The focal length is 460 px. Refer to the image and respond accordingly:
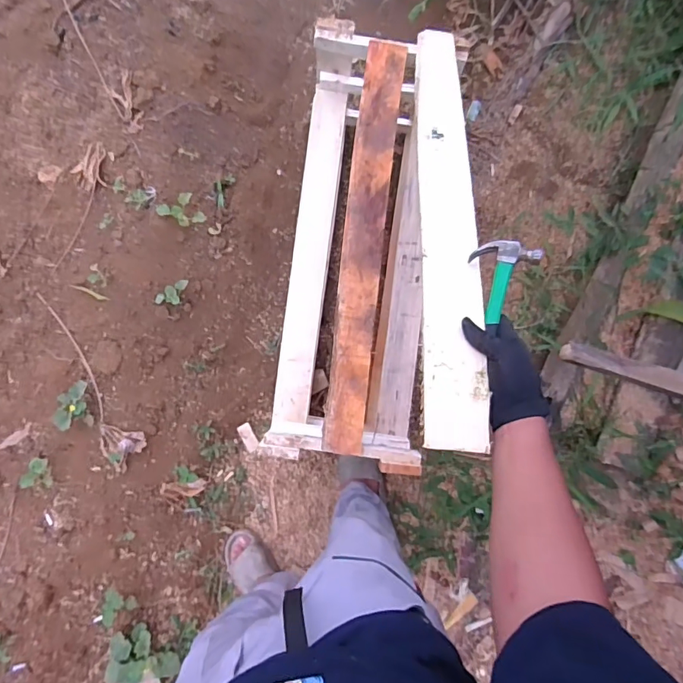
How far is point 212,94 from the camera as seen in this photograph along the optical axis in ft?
4.41

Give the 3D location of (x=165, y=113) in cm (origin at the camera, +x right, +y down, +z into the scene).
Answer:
(-48.3, -62.9, 127.9)

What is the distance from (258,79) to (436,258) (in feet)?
3.52

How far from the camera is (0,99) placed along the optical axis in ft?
4.33

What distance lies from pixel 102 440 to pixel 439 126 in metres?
1.13

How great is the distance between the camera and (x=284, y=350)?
3.972ft

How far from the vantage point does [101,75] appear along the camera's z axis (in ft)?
4.26

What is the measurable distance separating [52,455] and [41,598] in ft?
1.21

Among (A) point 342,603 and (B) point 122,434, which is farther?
(B) point 122,434

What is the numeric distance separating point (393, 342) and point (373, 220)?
33.5 centimetres

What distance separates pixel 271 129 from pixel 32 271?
800 mm

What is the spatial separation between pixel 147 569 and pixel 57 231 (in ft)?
3.18

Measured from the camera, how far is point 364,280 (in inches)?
40.55

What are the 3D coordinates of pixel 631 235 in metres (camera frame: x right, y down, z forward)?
(0.703, -0.258, 1.129)

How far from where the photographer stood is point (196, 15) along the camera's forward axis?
1.29 m

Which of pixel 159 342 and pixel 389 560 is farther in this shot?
pixel 159 342

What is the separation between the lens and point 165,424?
1310mm

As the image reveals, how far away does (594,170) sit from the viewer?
1.32 meters

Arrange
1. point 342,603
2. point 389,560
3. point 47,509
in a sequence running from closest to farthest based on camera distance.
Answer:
point 342,603 → point 389,560 → point 47,509

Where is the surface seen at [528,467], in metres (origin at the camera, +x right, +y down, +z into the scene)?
(0.210, 0.141, 0.522)

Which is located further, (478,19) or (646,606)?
(478,19)

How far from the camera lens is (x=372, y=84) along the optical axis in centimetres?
104.4

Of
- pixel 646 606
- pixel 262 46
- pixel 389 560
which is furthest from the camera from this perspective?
pixel 262 46
